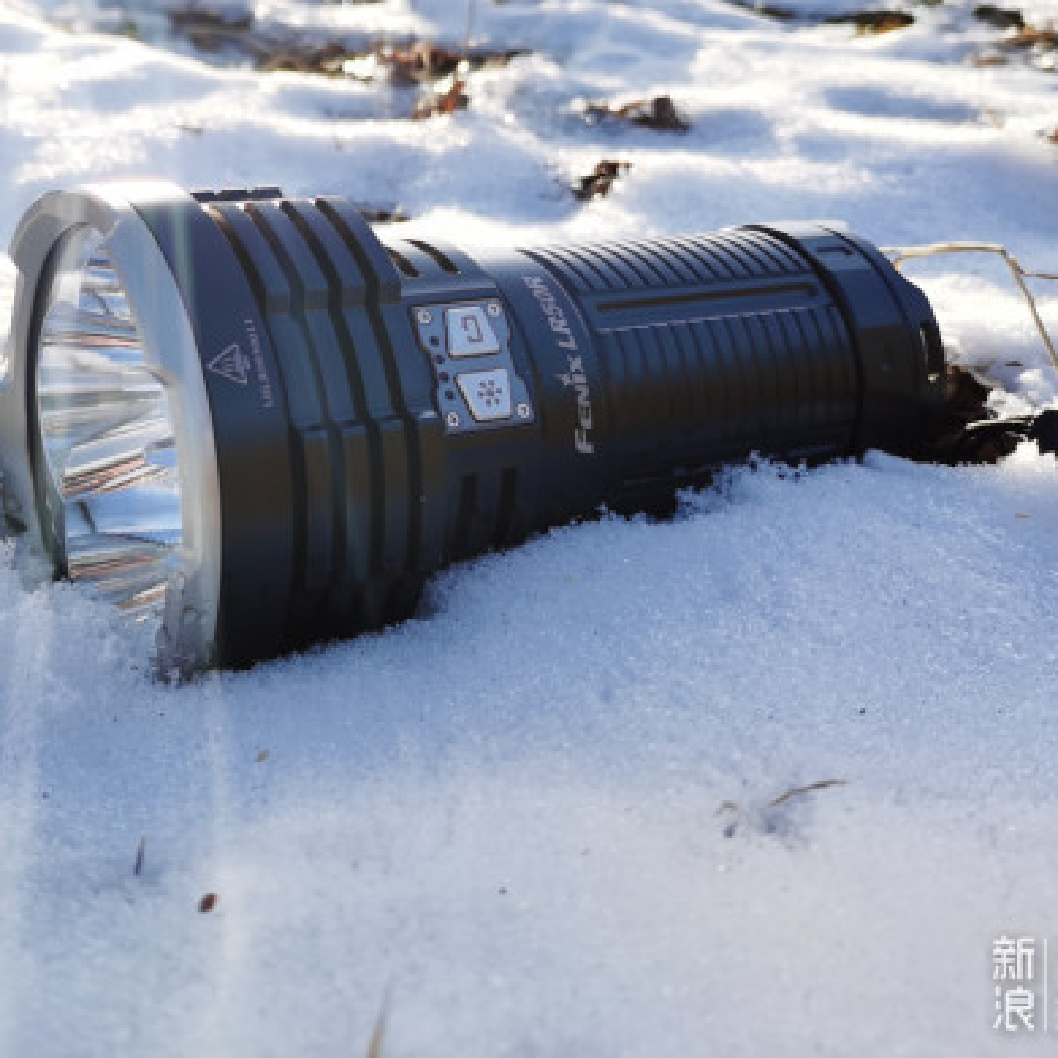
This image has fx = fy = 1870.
<question>1 inch of clearance, enough for the control panel located at (473, 364)?</question>
<answer>Yes</answer>
<question>What's the camera depth reading for the small stick located at (1018, 283)?</question>
<answer>Roughly 15 inches</answer>
<question>What distance is the flashlight located at (405, 394) from the camera at?</question>
<answer>Roughly 12 inches</answer>
<question>What is the length of the flashlight lens located at (107, 435) at its widest or tallest, whichever is longer?</question>
<answer>Roughly 3 inches</answer>
